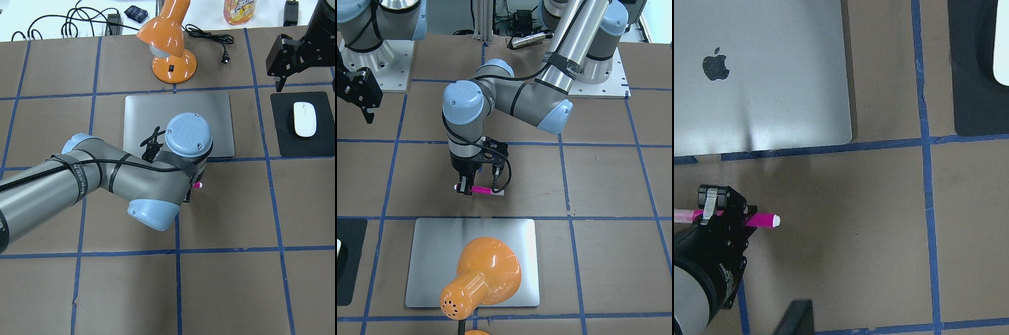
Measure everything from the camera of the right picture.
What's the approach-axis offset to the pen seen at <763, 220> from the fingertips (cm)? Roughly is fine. Approximately 27 centimetres.
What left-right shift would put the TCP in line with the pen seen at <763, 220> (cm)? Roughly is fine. My estimate is 17 centimetres to the left.
